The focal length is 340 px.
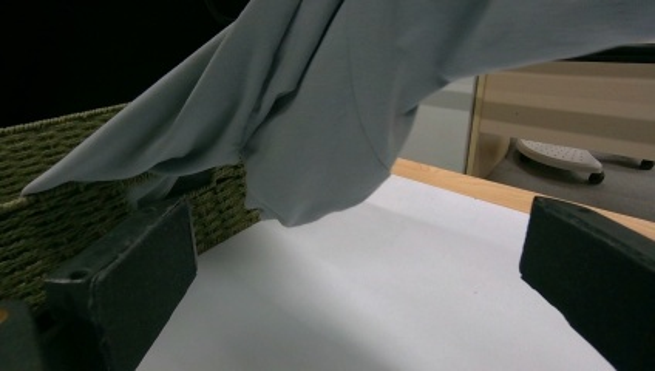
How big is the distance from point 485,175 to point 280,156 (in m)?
1.643

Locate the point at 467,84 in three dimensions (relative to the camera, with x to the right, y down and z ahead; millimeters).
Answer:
(541, -388, 1289)

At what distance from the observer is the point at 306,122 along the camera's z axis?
181 millimetres

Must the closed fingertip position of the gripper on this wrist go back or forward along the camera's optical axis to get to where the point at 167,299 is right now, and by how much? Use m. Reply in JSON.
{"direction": "back", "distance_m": 0.036}

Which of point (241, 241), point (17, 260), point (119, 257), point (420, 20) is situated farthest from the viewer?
point (241, 241)

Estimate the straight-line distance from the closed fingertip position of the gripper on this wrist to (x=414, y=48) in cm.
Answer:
8.6

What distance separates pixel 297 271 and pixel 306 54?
21.8 centimetres

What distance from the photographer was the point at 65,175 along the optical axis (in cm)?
22.7

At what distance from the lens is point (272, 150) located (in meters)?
0.200

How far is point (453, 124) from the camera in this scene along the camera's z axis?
1388 millimetres

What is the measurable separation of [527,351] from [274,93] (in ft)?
0.802

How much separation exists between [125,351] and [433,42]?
0.155 metres

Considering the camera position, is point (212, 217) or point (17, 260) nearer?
point (17, 260)

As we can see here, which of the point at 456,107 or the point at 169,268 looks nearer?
the point at 169,268

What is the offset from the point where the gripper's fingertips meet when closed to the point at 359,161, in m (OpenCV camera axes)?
(0.009, -0.020, 0.075)

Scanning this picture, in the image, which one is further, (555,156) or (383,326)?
(555,156)

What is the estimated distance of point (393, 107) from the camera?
6.69 inches

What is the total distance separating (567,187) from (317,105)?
1.713 metres

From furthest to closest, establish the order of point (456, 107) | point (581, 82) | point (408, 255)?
point (456, 107)
point (581, 82)
point (408, 255)

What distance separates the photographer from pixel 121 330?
61 mm

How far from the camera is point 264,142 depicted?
201 millimetres

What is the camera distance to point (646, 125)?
1.040m

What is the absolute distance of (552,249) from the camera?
8.2cm

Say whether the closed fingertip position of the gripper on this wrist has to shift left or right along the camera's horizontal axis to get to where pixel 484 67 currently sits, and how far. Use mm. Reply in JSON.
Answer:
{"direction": "right", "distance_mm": 62}

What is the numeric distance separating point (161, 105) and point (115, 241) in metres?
0.152

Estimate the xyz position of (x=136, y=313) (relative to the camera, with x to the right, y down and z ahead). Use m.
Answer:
(-0.038, 0.025, 0.066)

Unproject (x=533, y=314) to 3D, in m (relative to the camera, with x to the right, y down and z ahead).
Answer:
(0.162, 0.102, 0.261)
